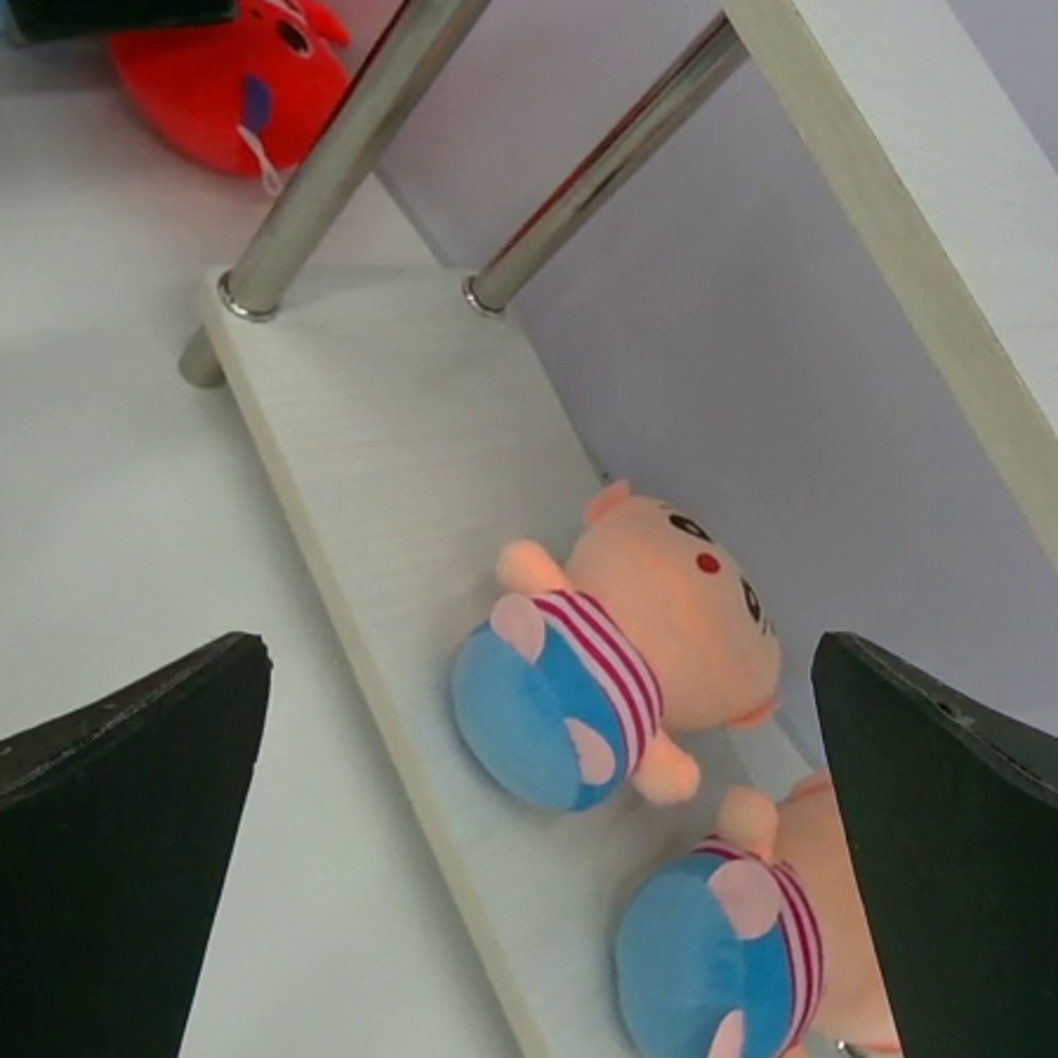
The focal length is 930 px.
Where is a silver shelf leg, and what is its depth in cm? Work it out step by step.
Position in the image: (430, 27)
Edges: (341, 108), (387, 141)
Size in pixels = sqrt((387 - 341)^2 + (141 - 108)^2) = 57 px
Real size: about 2.1 cm
Depth = focal length * real size / size in pixels = 930 * 2.1 / 57 = 34.3 cm
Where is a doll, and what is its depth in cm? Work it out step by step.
Position in the image: (635, 644)
Edges: (494, 777), (722, 548)
Size in pixels = sqrt((722 - 494)^2 + (777 - 548)^2) = 323 px
Real size: about 14.6 cm
Depth = focal length * real size / size in pixels = 930 * 14.6 / 323 = 42.0 cm
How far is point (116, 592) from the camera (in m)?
0.409
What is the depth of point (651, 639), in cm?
40.6
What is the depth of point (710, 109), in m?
0.550
